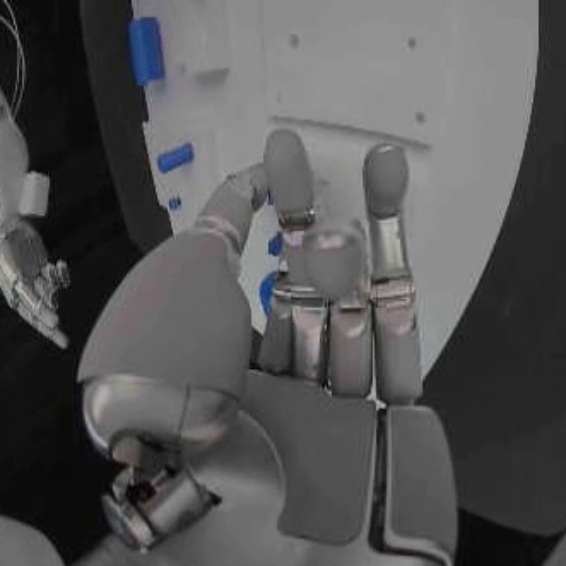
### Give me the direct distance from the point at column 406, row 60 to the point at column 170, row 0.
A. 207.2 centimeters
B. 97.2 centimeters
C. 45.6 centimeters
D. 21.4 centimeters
D. 21.4 centimeters

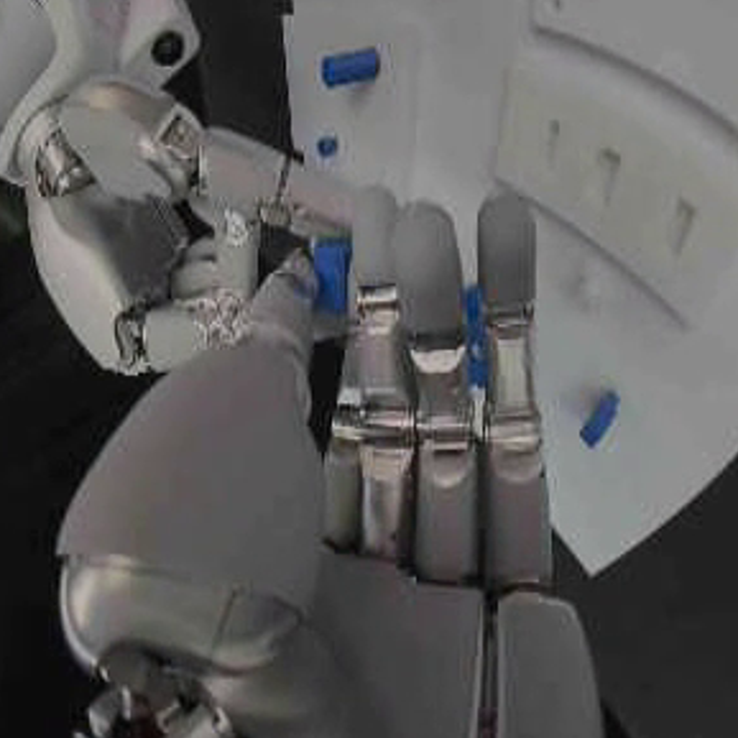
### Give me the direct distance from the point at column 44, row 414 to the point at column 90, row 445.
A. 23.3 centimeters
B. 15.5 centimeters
A. 23.3 centimeters

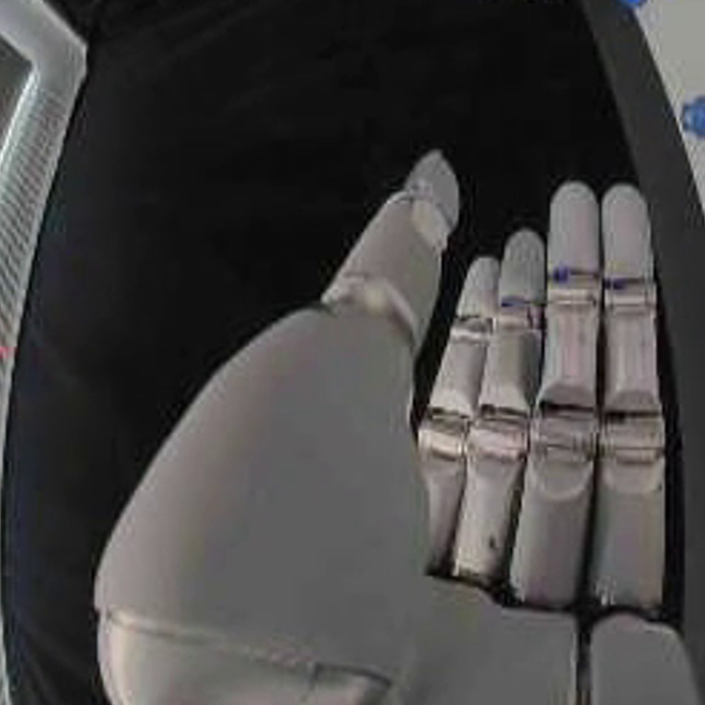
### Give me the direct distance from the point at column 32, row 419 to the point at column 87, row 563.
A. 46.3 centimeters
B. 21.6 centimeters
A. 46.3 centimeters

